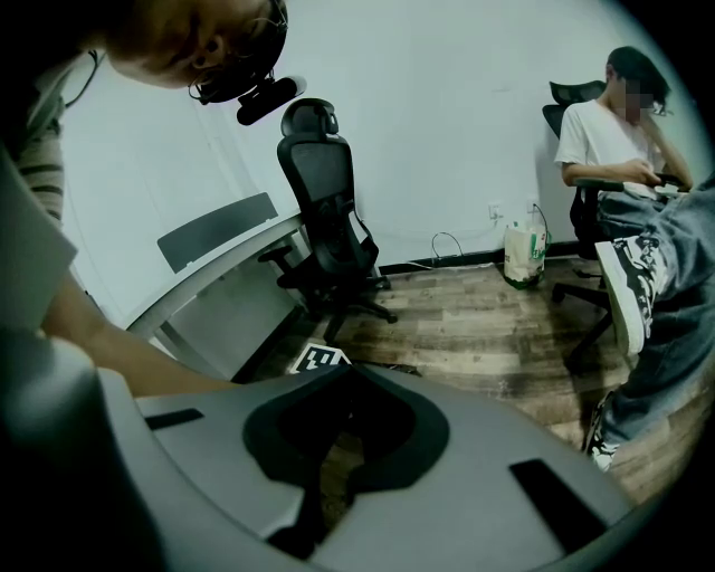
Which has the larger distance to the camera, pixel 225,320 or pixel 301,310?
pixel 301,310
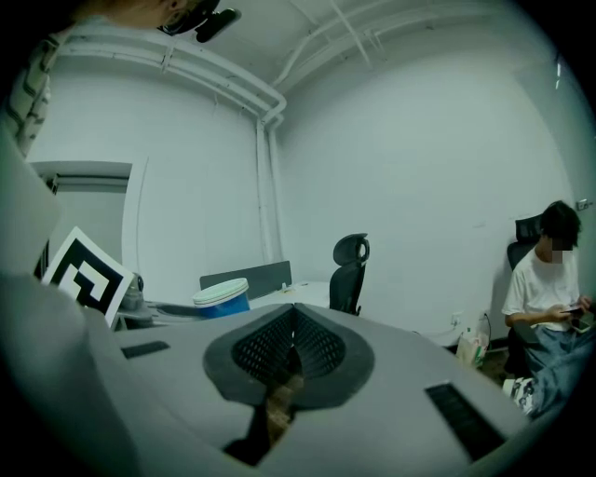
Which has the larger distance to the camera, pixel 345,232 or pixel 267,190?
pixel 267,190
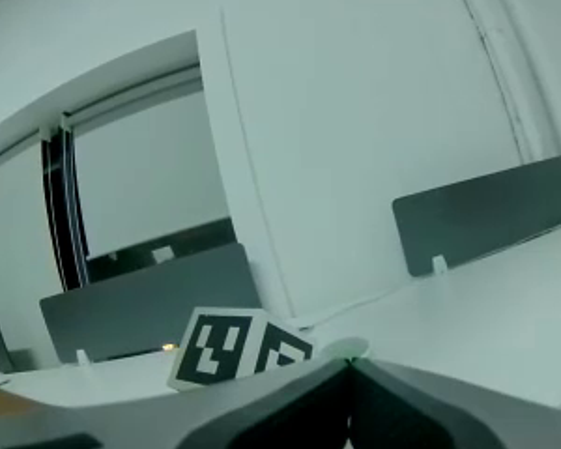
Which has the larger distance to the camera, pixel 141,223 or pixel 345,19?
pixel 141,223
